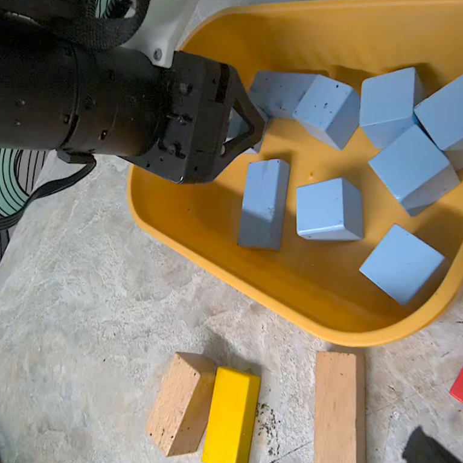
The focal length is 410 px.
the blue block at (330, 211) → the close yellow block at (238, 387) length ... 5 inches
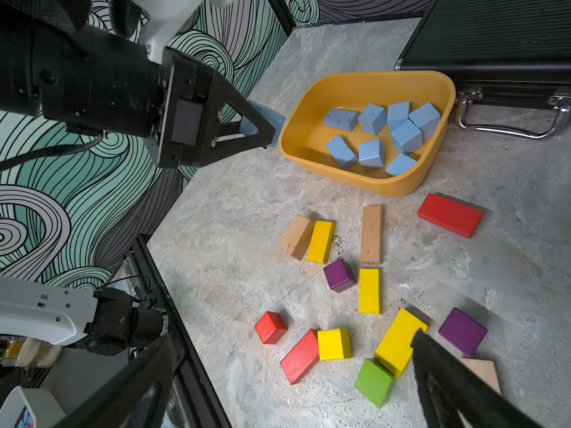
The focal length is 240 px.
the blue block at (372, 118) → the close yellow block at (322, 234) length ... 7 inches
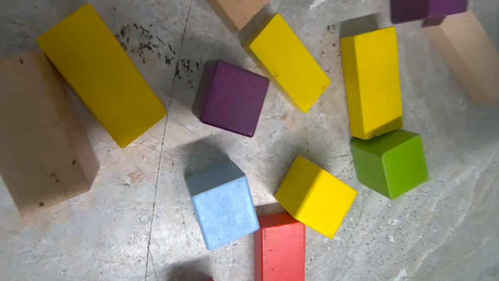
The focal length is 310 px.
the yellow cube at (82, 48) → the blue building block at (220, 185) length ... 3 inches
